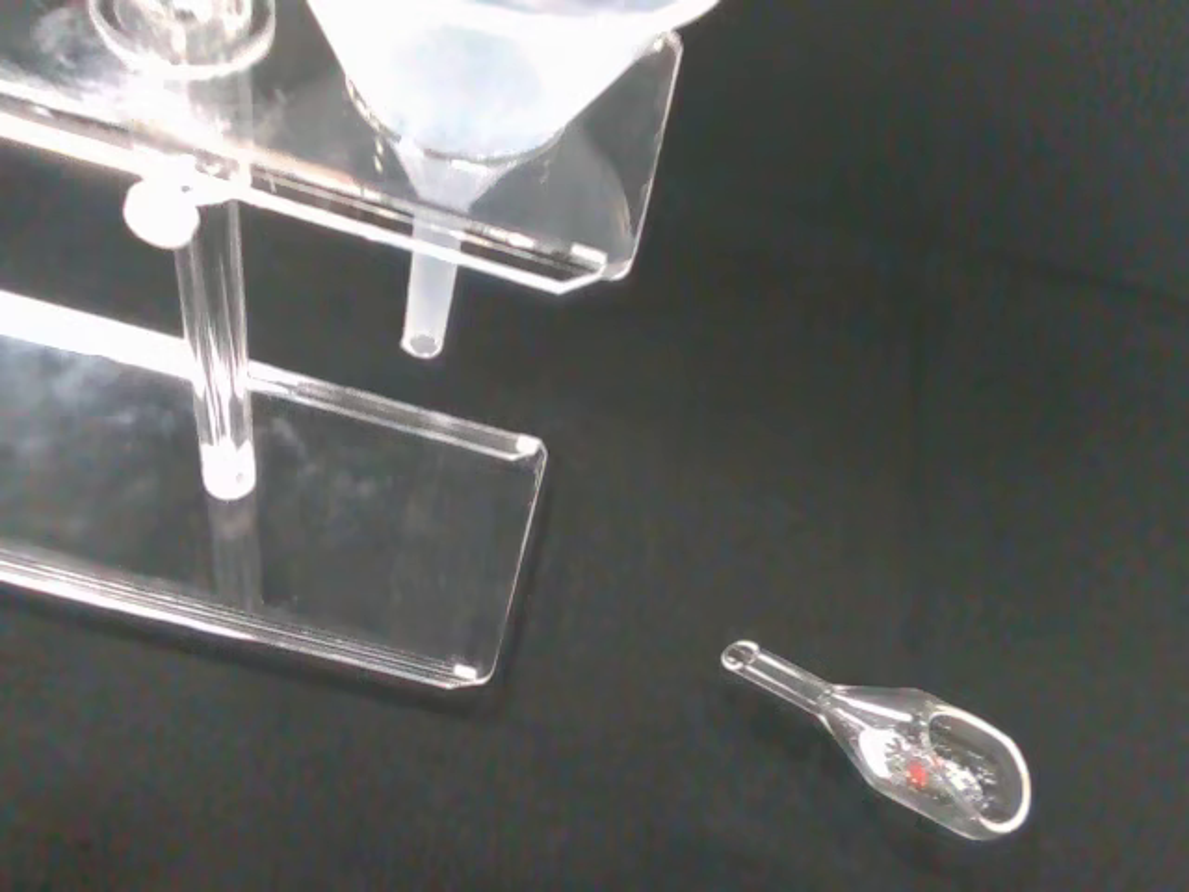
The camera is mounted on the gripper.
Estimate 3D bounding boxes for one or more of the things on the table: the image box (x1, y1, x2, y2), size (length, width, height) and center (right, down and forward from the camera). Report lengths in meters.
1. glass weighing funnel: [721, 641, 1031, 840], [0.106, 0.030, 0.023], [0.093, 0.094, 0.375] m

